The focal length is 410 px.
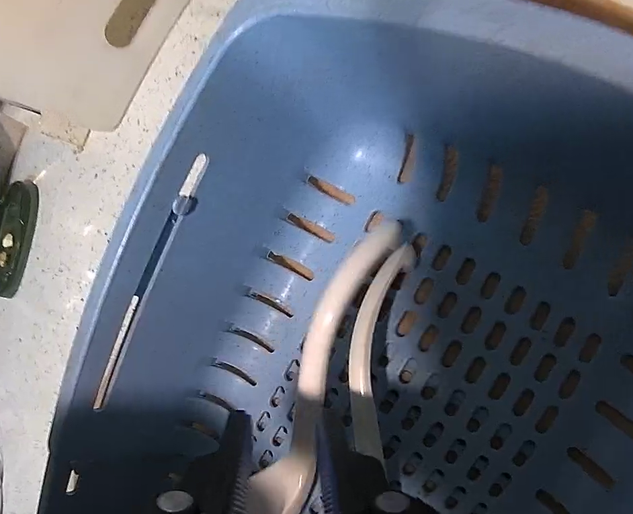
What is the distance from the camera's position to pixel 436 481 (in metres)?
0.126

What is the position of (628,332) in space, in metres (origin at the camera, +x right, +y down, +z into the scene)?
(0.100, 0.019, 0.103)

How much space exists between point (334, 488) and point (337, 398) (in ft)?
0.218

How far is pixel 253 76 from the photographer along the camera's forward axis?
128mm

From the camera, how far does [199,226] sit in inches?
5.56

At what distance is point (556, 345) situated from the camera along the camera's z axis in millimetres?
116

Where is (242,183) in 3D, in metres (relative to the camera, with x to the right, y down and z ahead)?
(-0.026, -0.027, 0.146)

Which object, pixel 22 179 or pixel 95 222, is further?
pixel 22 179

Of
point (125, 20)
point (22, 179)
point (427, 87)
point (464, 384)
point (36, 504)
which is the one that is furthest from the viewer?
point (22, 179)

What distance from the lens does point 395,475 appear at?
133 mm

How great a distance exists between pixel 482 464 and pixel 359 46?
13.6 cm

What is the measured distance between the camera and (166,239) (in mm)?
135

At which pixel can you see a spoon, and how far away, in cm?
[322, 360], 13.4 cm

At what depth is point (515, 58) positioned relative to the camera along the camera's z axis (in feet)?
0.246

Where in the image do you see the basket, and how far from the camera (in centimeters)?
(281,118), 14.4 centimeters

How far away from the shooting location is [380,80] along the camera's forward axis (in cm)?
11.9

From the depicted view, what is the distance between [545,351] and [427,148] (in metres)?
0.082

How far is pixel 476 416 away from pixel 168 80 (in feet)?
0.933

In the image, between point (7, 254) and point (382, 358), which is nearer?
point (382, 358)
